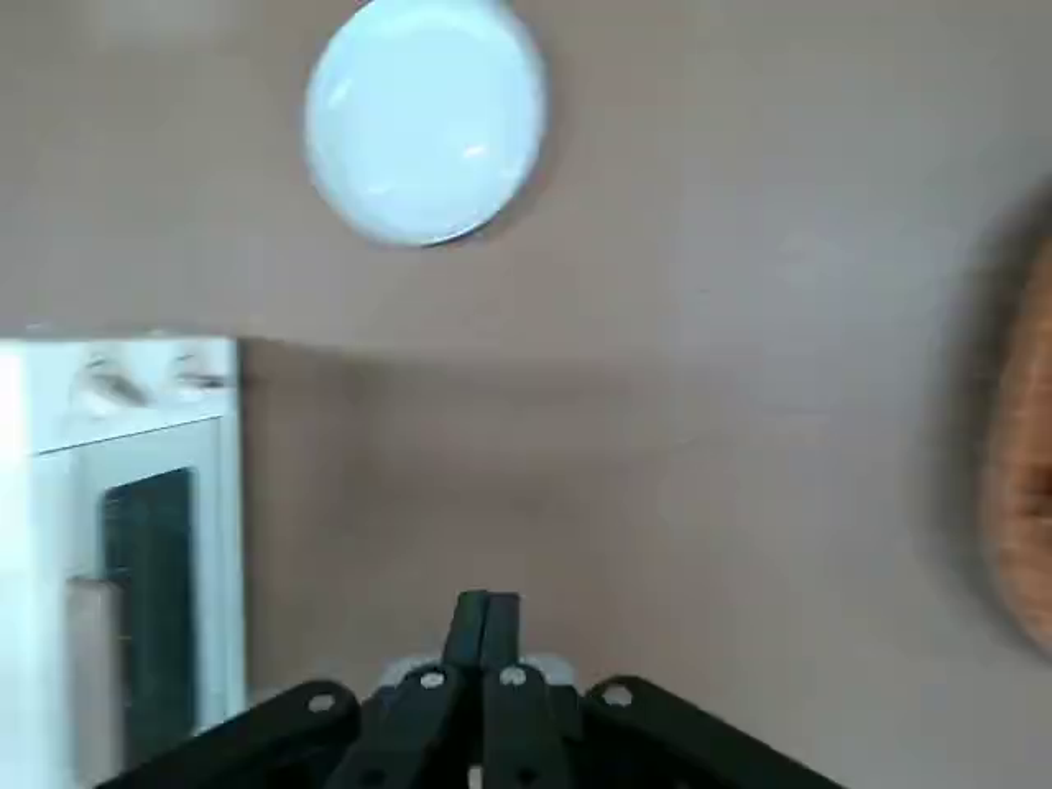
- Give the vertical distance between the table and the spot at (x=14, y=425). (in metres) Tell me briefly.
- It's 0.207 metres up.
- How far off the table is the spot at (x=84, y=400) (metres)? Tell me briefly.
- Its height is 0.179 metres.
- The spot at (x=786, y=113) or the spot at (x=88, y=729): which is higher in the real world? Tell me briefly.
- It's the spot at (x=88, y=729).
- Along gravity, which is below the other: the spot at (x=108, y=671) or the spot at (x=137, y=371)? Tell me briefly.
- It's the spot at (x=137, y=371).
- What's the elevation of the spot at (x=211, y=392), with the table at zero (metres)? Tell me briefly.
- Its height is 0.080 metres.
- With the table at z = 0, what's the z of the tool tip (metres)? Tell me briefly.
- I'd estimate 0.326 metres.
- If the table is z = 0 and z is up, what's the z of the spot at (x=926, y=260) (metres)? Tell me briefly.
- It's 0.000 metres up.
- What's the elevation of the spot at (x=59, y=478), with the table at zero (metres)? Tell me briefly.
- Its height is 0.196 metres.
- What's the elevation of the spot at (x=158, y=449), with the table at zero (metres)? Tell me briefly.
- Its height is 0.128 metres.
